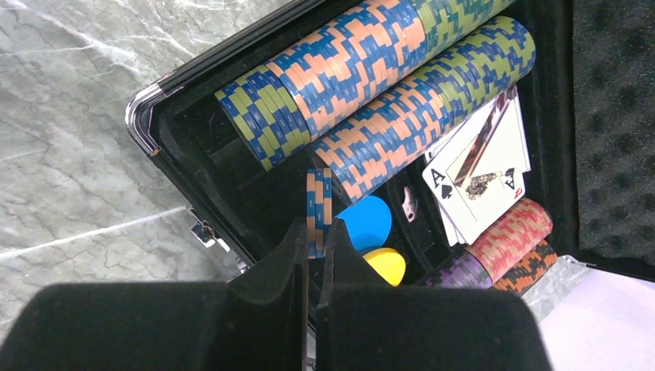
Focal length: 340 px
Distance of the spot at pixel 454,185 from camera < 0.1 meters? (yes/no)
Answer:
no
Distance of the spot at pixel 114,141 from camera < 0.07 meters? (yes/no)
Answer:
no
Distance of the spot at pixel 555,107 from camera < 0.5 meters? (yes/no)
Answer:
yes
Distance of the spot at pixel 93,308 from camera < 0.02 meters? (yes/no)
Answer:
no
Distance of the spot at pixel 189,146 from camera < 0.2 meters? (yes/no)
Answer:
yes
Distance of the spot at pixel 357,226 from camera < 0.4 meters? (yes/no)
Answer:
yes
